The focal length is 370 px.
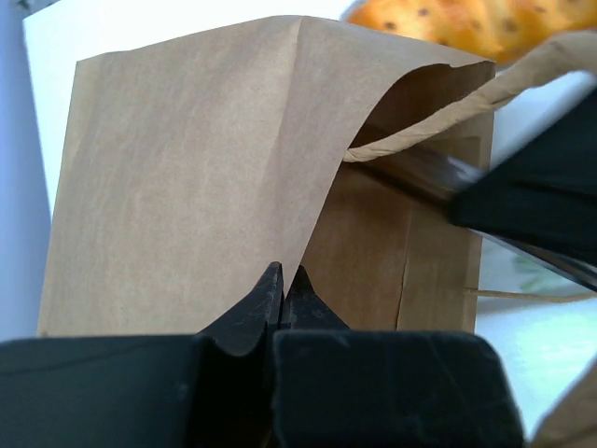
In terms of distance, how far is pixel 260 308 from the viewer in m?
0.096

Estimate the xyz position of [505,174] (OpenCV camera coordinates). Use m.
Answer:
(0.088, -0.024, 0.157)

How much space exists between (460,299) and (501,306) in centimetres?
8.3

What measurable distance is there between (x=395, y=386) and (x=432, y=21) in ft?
1.020

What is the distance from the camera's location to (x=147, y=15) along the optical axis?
1.380ft

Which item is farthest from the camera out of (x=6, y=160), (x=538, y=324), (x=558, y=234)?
(x=6, y=160)

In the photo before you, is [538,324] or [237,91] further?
[538,324]

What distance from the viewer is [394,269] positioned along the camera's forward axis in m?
0.264

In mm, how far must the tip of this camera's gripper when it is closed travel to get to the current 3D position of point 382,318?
134

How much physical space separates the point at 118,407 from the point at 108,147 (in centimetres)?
27.3

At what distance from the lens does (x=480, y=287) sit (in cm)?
30.5

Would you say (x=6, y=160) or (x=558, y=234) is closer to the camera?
(x=558, y=234)

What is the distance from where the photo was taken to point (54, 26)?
46.2cm

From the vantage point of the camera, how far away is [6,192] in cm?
43.5

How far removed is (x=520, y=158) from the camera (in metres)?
0.151

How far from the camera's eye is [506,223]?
156 mm

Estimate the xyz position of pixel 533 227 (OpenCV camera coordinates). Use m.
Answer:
(0.096, -0.001, 0.150)

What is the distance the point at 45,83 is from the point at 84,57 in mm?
66

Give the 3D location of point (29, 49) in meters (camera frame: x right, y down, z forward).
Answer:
(-0.355, -0.235, 0.472)

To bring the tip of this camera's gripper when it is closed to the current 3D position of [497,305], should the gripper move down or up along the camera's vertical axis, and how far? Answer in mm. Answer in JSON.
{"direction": "down", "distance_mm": 47}

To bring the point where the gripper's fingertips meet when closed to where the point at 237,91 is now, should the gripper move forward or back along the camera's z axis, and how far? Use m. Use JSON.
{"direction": "forward", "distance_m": 0.045}

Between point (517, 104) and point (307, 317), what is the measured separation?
1.000ft

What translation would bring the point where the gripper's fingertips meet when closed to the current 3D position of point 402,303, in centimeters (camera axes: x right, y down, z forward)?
(7.8, 3.7, 11.2)

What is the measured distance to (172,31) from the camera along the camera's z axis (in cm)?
40.9

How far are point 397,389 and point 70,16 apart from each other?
1.941ft

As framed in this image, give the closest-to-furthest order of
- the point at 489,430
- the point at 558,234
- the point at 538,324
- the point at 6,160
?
the point at 489,430
the point at 558,234
the point at 538,324
the point at 6,160
